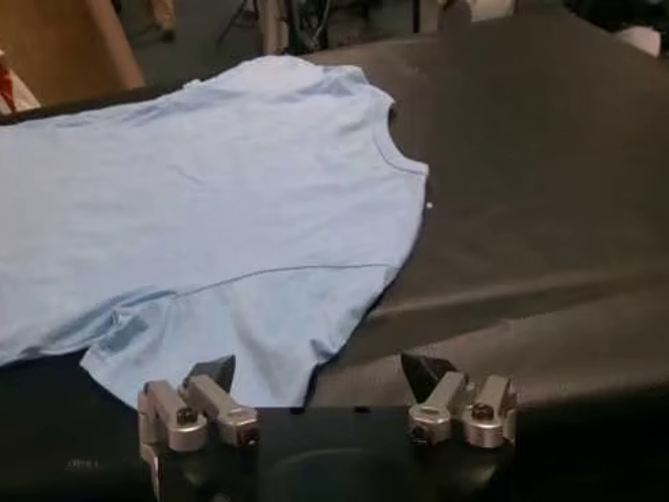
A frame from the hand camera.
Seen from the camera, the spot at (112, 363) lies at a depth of 11 in.
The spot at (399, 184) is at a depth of 16 in.
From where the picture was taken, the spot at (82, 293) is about 13 in away.
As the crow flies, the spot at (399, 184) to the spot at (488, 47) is 13 in.
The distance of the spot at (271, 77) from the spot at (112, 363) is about 18 in.
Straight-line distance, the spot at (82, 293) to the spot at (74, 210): 5 in.
